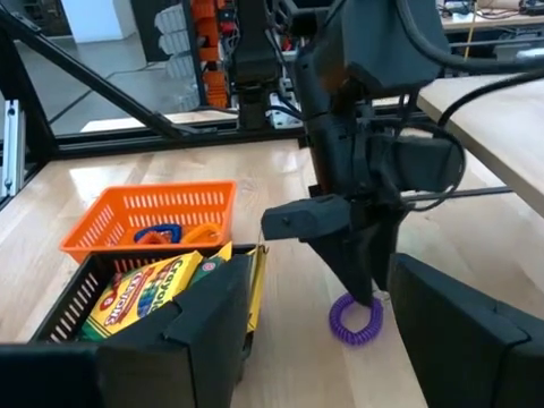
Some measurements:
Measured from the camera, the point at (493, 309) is 2.7 inches away.
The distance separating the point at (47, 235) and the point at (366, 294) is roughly 15.4 inches.
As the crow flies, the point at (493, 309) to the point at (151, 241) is 15.0 inches.
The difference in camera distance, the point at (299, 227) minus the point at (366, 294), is -2.2 inches.
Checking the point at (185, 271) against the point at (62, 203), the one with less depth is the point at (185, 271).
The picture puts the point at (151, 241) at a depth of 15.9 inches.
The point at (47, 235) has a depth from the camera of 17.9 inches.
